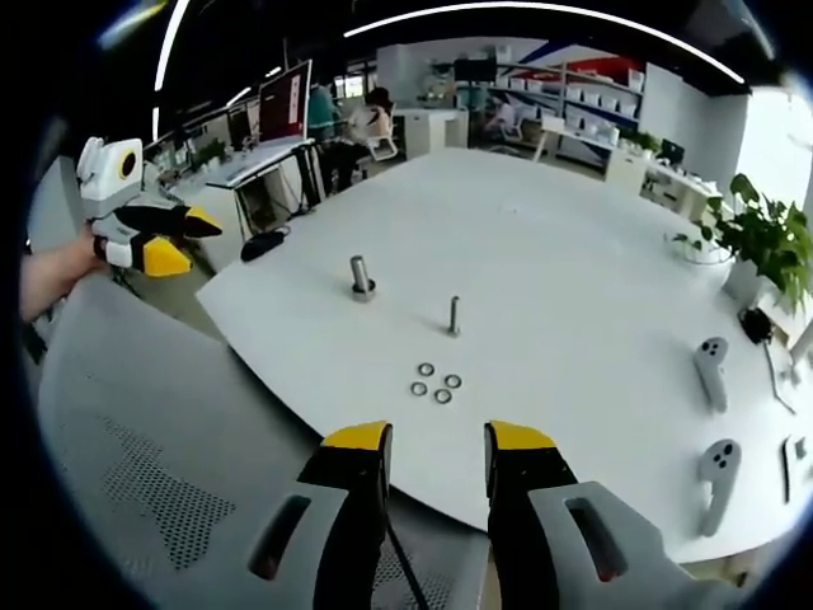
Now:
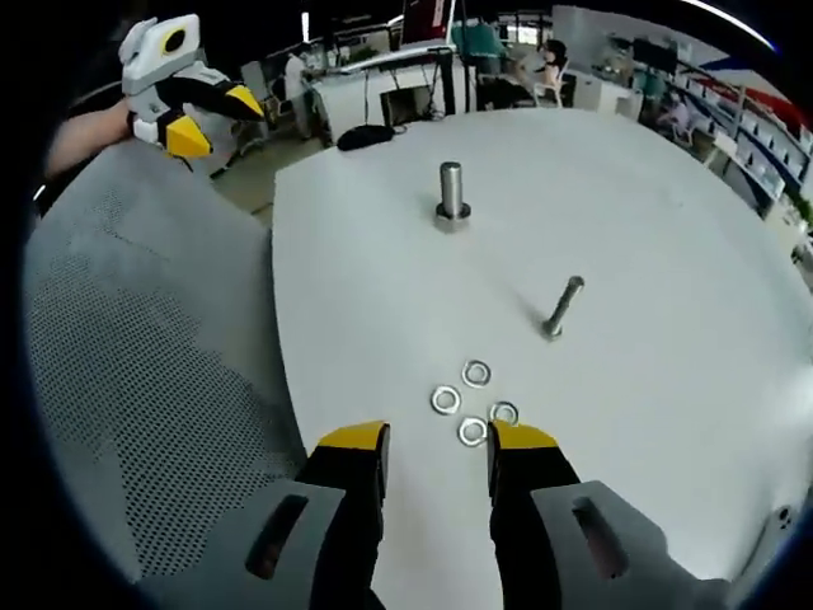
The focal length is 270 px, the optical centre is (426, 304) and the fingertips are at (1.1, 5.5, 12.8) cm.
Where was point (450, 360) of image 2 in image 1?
[406, 370]
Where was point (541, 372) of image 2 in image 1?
[459, 354]
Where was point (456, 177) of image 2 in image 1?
[361, 264]
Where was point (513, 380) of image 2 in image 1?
[447, 364]
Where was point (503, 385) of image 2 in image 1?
[444, 369]
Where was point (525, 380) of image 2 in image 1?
[453, 361]
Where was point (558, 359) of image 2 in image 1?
[465, 343]
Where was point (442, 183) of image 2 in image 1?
[354, 272]
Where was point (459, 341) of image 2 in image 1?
[401, 359]
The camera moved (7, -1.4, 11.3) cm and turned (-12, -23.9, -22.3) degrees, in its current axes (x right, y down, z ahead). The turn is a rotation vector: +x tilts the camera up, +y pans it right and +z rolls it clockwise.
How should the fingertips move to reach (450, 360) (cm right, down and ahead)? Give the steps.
In image 1: (406, 370)
Lens distortion: small
Without the rotation = (406, 370) rotated by (12, 23.9, 22.3) degrees = (505, 324)
Parallax in x = 505 − 450 = 55 px
Pixels from centre = 505 − 426 = 79 px
Depth = (focal length × move right − pixels from centre × move ahead) / parallax = (270 × 7 − 79 × 11.3) / 55 = (1890 − 892.7) / 55 = 997.3 / 55 = 18.1 cm
Right of the camera = (x − centre x) × depth / focal length = (450 − 426) × 18.1 / 270 = 1.6 cm
Down from the camera = (y − centre y) × depth / focal length = (360 − 304) × 18.1 / 270 = 3.8 cm
Offset = (right, down, depth) − fingertips = (1.6, 3.8, 18.1) − (1.1, 5.5, 12.8) = (0.5, -1.7, 5.3) cm
Between the fingers? no
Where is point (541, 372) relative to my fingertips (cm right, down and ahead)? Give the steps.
In image 1: (459, 354)
Lens distortion: too large to triangulate
Depth ≈ 16.4 cm
Right of the camera ≈ 7.7 cm
Down from the camera ≈ 4.6 cm
Offset = (right, down, depth) − fingertips = (7.7, 4.6, 16.4) − (1.1, 5.5, 12.8) = (6.6, -0.9, 3.6) cm
Between the fingers? no
